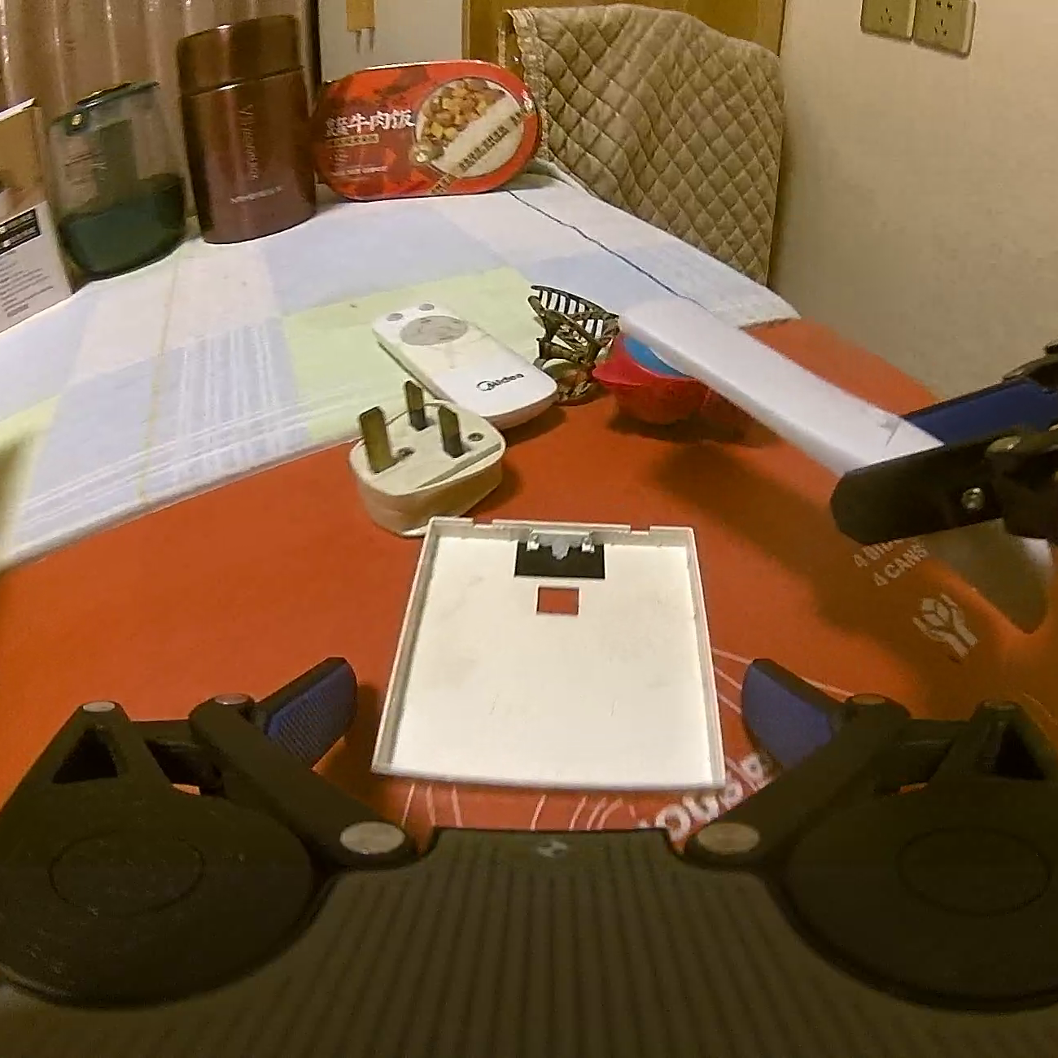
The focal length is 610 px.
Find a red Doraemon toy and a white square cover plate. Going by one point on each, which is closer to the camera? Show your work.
Red Doraemon toy: at (653, 391), depth ≈ 22.6 cm
White square cover plate: at (556, 660), depth ≈ 16.8 cm
Comparison: 16.8 < 22.6
Closer: white square cover plate
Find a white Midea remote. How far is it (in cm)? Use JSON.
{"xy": [462, 375], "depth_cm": 24.4}
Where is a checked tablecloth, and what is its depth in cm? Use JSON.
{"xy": [242, 326], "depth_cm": 31.2}
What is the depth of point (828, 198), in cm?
74.6
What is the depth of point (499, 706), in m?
0.157
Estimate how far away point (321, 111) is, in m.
0.434
